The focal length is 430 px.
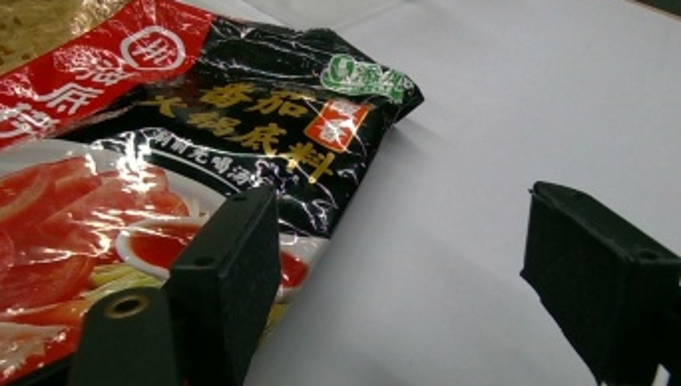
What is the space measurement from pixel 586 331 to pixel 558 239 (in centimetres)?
1.8

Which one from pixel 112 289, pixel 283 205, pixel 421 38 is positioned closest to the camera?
pixel 112 289

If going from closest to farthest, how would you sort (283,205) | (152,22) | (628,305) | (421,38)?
(628,305) → (283,205) → (152,22) → (421,38)

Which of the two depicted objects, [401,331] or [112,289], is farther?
[401,331]

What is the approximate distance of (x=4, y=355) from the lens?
9.3 cm

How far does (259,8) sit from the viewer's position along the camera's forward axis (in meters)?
0.281

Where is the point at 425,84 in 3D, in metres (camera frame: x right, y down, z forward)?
(0.048, -0.062, 0.242)

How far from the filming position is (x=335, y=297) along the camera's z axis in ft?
0.489

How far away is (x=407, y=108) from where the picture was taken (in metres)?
0.192

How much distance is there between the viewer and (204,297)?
66mm

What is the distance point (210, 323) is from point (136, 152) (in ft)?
0.294

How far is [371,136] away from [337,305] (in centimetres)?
6.4

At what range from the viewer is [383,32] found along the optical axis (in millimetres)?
277

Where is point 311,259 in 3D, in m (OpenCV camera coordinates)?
(-0.008, 0.020, 0.130)

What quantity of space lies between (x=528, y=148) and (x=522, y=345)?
0.107m

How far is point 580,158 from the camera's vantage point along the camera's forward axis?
0.211 m

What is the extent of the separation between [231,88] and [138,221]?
0.268 feet

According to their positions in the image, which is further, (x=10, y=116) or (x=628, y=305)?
(x=10, y=116)

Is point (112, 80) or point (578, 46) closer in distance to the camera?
point (112, 80)

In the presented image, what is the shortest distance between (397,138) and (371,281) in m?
0.081

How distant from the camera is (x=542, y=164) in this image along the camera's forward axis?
0.672ft

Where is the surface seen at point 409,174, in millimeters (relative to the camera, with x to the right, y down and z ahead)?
(31, -8, 192)

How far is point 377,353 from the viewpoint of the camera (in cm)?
13.7
